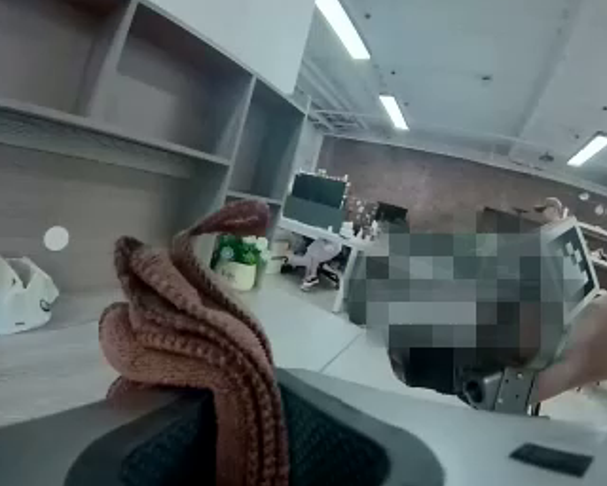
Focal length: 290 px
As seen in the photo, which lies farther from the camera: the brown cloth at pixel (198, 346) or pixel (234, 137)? pixel (234, 137)
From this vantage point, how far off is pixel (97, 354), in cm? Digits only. 36.1
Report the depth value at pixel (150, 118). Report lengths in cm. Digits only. 53.5
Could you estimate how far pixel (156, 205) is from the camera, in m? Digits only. 0.624
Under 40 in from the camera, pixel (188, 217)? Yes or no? yes
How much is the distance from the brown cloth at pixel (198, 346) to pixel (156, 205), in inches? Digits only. 25.2
